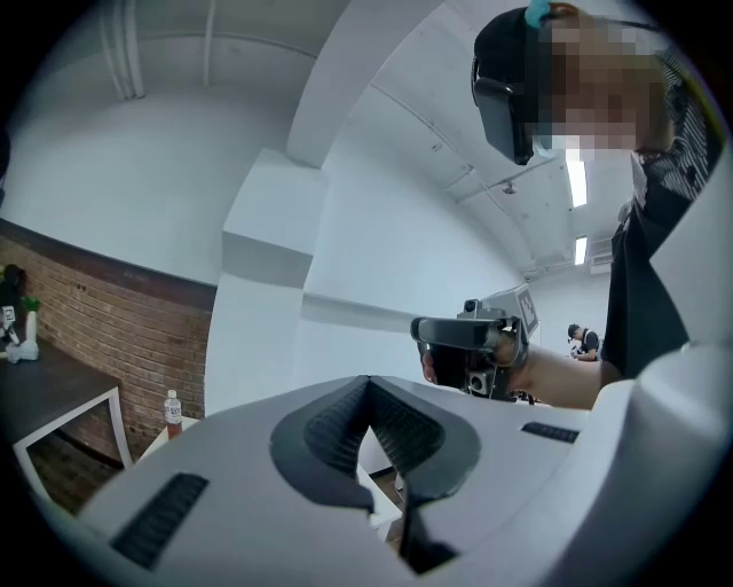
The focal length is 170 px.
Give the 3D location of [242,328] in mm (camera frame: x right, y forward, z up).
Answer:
(-529, 648, -146)

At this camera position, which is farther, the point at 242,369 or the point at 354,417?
the point at 242,369

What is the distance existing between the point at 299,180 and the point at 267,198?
18.8 cm

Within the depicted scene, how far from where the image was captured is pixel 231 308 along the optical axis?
63.9 centimetres

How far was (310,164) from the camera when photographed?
740mm

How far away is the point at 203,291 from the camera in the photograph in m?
0.653

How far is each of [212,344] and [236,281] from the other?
0.293m

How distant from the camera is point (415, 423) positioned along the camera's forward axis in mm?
66

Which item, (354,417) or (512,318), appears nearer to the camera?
(354,417)

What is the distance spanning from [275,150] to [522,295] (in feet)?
3.527

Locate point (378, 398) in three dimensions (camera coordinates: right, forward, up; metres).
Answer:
(0.008, 0.092, -0.061)

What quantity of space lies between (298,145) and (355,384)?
98.4 centimetres

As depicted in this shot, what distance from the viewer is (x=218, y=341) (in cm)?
59.3

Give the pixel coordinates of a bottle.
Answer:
[172, 411]

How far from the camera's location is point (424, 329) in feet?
0.592

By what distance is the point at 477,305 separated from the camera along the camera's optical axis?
0.790 feet

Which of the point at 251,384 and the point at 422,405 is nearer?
the point at 422,405

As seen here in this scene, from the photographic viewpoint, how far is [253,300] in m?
0.686
